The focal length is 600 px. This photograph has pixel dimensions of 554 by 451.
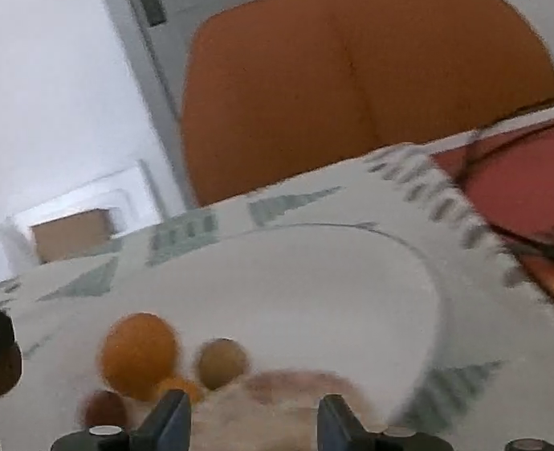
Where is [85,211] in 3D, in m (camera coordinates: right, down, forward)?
(-0.558, -0.046, 1.694)

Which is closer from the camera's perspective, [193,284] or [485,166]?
[193,284]

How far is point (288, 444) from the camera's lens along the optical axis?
212mm

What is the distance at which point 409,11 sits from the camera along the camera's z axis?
735mm

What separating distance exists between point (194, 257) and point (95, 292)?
13.1 cm

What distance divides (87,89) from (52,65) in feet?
0.41

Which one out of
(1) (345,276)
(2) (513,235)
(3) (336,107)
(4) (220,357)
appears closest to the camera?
(4) (220,357)

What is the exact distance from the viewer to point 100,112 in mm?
1650

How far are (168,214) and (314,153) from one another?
1.11 meters

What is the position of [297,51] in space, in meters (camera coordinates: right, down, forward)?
(0.027, -0.221, 0.742)

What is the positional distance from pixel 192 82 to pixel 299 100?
133 mm

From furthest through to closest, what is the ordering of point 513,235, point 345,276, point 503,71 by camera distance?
1. point 503,71
2. point 513,235
3. point 345,276

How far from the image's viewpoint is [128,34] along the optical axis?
157.1 centimetres

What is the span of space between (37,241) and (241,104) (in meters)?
1.22

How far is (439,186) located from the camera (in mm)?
373

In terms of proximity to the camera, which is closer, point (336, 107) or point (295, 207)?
point (295, 207)

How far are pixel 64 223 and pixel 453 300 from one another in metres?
1.59

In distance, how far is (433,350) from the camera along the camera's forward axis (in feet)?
0.65

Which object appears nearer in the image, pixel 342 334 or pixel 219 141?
pixel 342 334

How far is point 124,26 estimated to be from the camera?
1.56 metres

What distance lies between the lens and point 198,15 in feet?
5.18

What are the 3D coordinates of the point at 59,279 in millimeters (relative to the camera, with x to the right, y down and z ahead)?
(-183, 44, 481)

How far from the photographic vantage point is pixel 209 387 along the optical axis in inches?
10.12
